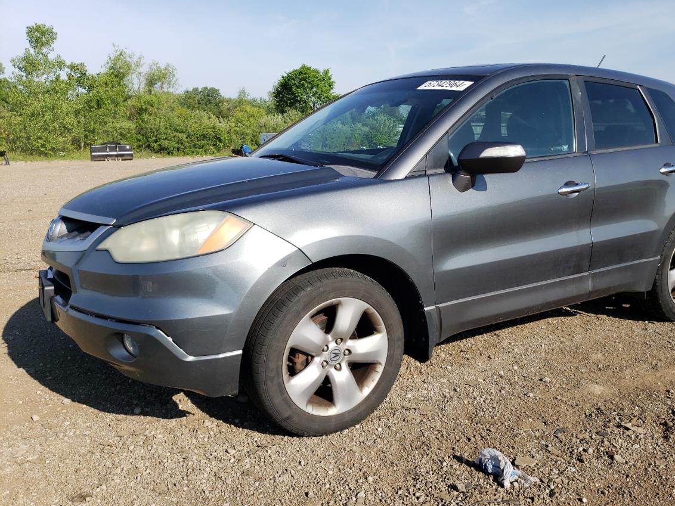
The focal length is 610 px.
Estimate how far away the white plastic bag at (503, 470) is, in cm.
261.5
